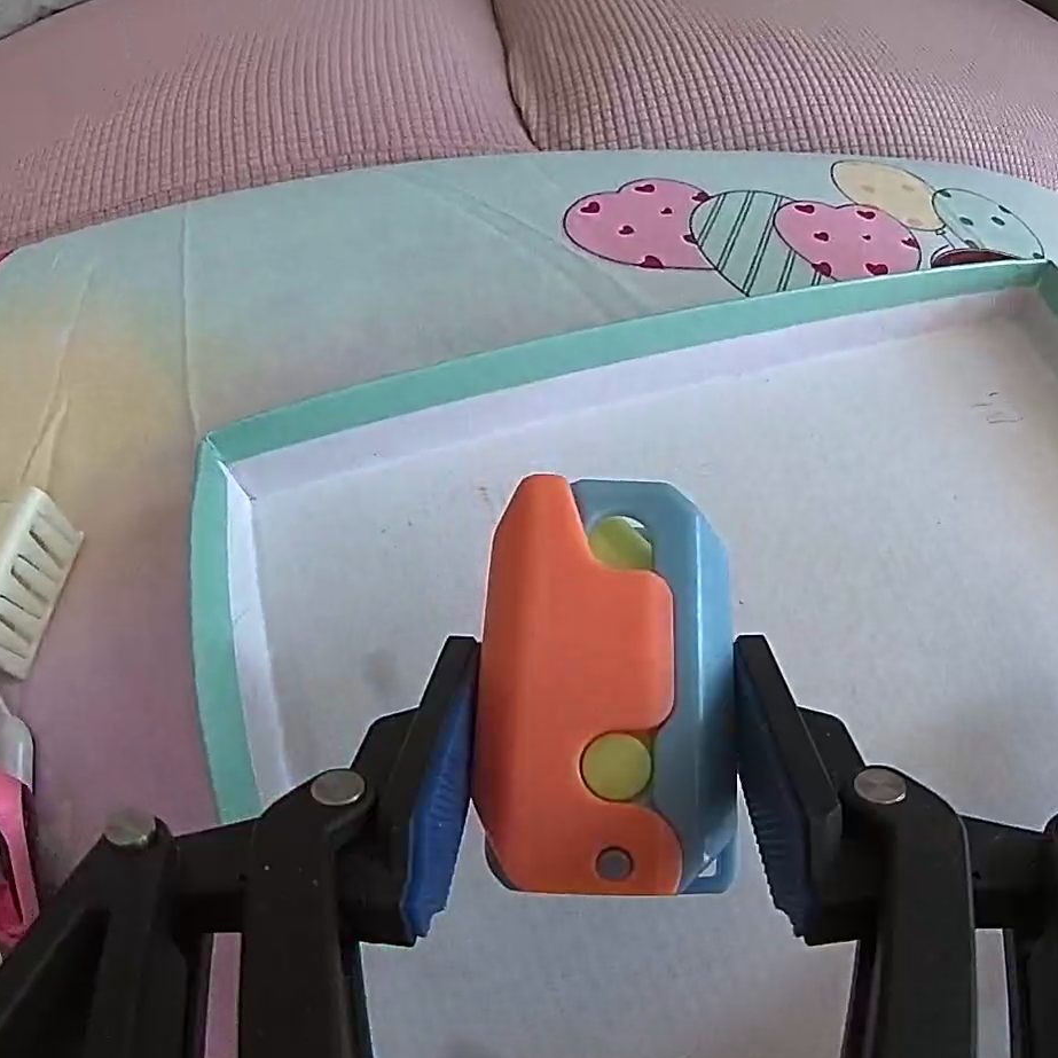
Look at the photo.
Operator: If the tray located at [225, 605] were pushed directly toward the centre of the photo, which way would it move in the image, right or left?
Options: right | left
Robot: right
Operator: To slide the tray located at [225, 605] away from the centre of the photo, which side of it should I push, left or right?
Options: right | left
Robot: right
